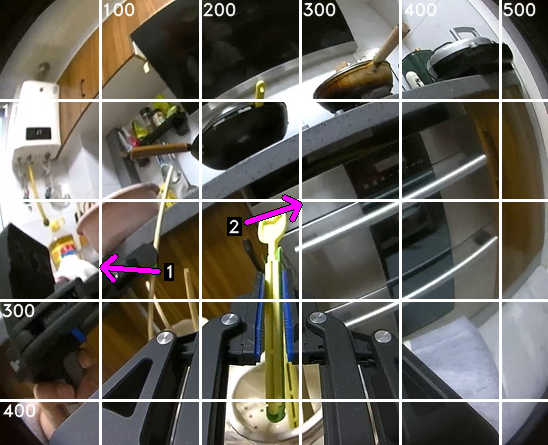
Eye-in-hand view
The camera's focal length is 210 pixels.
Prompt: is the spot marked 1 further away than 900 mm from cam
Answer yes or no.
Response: no

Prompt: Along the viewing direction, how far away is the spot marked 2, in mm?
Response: 404

